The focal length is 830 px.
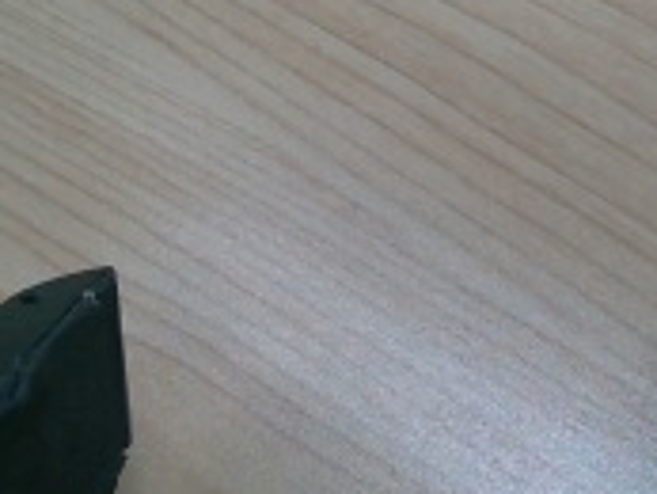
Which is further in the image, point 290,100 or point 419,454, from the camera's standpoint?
point 290,100

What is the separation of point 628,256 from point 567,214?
0.011 metres

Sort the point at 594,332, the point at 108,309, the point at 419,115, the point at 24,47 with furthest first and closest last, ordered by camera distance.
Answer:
the point at 24,47
the point at 419,115
the point at 594,332
the point at 108,309

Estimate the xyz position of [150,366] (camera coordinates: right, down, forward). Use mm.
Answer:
(-25, 17, 120)

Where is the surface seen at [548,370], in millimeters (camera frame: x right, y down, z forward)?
(31, 17, 112)

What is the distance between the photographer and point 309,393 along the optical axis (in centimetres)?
11.5

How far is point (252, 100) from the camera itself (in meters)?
0.144

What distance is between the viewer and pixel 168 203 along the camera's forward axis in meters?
0.135

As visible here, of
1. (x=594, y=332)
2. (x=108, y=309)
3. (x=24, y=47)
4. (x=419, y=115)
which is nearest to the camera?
(x=108, y=309)

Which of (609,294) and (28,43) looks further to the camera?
(28,43)

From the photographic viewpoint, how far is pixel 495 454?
10.7 centimetres

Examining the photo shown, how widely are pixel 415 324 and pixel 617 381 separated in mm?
29

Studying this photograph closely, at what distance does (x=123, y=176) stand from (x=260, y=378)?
4.5cm

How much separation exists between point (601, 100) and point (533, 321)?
0.140 feet

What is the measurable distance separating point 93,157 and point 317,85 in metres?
0.040

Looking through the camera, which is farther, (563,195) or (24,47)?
(24,47)

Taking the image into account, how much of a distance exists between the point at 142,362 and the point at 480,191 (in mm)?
57

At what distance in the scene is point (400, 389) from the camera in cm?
11.4

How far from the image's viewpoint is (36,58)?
0.513 ft

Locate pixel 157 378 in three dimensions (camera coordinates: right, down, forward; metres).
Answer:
(-0.024, 0.019, 0.119)

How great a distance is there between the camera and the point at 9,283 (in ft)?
0.429

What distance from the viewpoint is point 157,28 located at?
0.514 ft

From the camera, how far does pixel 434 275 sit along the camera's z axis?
0.122m
